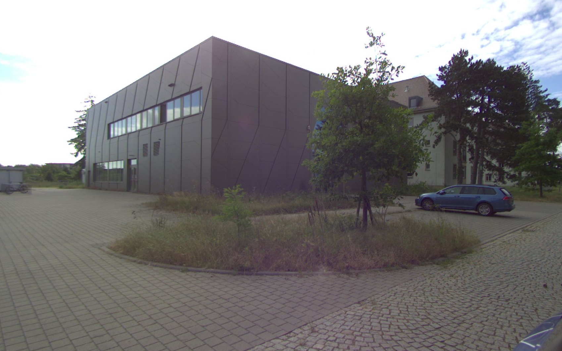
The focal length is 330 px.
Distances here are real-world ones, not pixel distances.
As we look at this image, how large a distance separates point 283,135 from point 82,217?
1573cm

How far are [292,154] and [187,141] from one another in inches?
318

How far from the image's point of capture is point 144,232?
6.65 meters

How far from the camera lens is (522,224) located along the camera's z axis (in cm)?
1304

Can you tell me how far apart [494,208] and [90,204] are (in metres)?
19.9

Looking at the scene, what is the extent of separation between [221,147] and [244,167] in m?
2.25

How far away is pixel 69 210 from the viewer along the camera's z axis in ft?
45.4

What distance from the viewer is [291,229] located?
7.20 meters

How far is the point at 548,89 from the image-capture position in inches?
2670

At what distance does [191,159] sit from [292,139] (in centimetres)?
803

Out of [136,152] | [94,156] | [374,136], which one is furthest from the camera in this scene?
[94,156]

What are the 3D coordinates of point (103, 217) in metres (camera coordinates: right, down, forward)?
(-6.52, 1.47, 11.80)

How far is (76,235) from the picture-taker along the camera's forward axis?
26.6ft

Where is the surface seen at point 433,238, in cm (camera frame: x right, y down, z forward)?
(351, 139, 777)

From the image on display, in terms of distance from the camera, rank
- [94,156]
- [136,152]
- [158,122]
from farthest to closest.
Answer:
[94,156], [136,152], [158,122]

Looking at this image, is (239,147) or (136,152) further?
(136,152)

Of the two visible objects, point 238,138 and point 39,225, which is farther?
point 238,138

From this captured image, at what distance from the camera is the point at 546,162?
101 ft

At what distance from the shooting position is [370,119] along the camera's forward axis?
9.98m

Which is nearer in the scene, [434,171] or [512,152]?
[512,152]

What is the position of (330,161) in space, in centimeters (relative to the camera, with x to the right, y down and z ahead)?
(145, -40, 978)

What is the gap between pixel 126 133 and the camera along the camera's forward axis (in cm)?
3067

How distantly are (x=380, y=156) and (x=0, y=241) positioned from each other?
9.22 metres
